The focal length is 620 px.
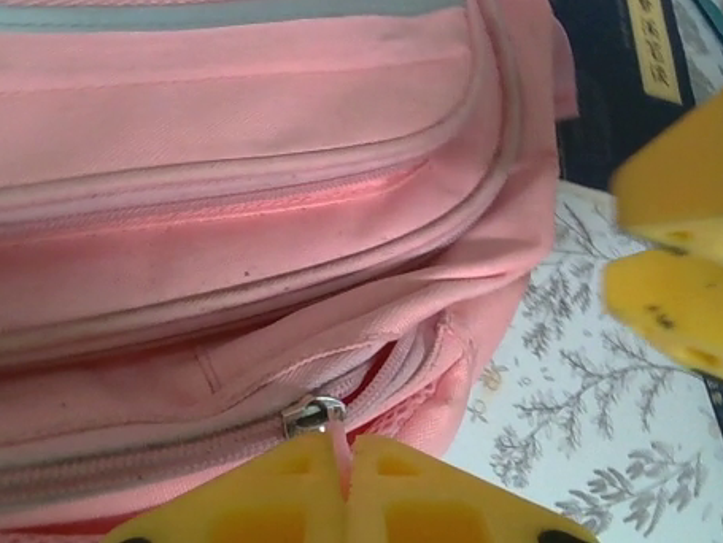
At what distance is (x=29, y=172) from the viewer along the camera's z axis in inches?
5.34

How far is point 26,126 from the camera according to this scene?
0.138m

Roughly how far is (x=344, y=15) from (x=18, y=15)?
8.8 cm

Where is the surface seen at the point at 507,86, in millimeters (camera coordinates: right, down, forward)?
(50, -63, 210)

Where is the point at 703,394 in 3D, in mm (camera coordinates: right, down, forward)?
(185, 67, 347)

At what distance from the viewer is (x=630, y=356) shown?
32.6 cm

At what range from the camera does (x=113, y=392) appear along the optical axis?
14.5 cm

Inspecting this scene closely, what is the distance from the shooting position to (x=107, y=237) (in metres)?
0.147

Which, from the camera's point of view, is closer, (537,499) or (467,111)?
(467,111)

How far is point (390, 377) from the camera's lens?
0.509ft

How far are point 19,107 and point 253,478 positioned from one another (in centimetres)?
11.1

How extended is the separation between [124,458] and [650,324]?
0.139 meters

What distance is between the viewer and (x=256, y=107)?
16.3cm

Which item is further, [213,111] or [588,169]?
[588,169]

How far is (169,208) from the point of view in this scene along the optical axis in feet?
0.496

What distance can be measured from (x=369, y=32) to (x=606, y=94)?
23.2 cm

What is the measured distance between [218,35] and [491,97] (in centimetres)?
9.1

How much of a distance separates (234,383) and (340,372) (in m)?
0.026

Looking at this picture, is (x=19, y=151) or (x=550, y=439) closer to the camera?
(x=19, y=151)

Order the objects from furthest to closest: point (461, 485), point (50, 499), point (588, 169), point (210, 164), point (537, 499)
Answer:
1. point (588, 169)
2. point (537, 499)
3. point (210, 164)
4. point (50, 499)
5. point (461, 485)

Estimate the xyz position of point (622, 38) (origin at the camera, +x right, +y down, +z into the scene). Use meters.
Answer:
(0.164, -0.146, 0.387)

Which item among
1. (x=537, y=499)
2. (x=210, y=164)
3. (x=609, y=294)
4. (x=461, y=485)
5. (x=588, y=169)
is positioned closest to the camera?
(x=461, y=485)

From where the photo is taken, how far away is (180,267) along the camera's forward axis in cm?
15.2
